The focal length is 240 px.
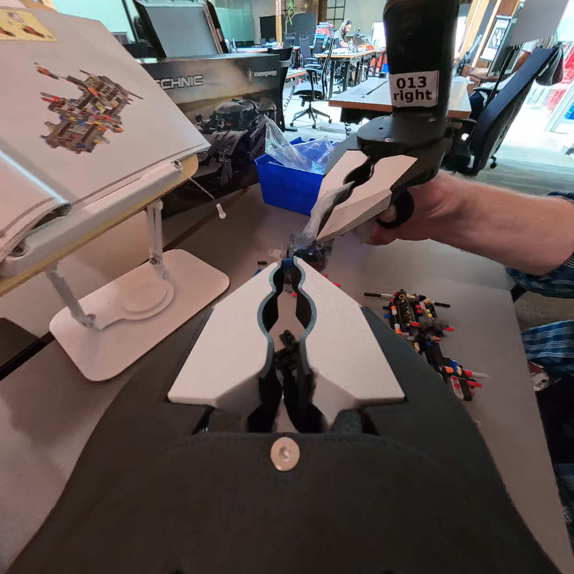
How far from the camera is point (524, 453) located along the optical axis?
9.30 inches

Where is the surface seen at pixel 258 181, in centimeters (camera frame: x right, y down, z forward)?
(-8.2, -30.1, 68.5)

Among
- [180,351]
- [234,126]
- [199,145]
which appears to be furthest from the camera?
[234,126]

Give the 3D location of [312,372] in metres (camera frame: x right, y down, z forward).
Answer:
(0.008, 0.025, 0.070)

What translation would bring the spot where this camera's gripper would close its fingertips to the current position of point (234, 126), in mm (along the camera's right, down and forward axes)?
(-122, -354, 402)

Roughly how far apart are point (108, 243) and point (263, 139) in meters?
0.443

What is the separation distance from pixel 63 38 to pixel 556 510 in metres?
0.679

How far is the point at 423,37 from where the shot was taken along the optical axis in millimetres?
166

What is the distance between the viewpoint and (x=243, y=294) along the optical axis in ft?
0.337

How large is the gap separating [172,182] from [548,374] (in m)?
0.576

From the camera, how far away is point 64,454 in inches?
9.41

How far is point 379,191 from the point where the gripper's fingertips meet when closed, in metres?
0.089

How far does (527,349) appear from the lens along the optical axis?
1.270 ft

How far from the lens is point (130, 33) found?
10.928 ft

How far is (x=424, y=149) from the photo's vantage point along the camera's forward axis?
19.1 cm

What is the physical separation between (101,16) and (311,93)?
372.0 cm

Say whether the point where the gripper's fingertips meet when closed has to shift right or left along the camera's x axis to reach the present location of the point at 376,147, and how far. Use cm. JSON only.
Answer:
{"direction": "right", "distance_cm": 7.8}

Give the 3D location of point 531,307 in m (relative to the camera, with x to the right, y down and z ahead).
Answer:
(1.366, 0.116, 1.348)

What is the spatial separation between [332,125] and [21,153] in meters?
4.502

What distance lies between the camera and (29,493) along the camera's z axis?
0.219 meters

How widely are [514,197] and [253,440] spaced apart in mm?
354

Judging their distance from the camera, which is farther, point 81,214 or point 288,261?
point 81,214

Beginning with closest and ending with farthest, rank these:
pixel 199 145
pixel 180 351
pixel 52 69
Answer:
1. pixel 180 351
2. pixel 52 69
3. pixel 199 145

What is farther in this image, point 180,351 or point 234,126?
point 234,126

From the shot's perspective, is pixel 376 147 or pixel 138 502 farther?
pixel 376 147

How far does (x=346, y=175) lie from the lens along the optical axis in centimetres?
19.5

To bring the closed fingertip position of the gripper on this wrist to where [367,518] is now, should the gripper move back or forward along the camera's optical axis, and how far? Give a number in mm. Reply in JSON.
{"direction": "back", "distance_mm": 111}
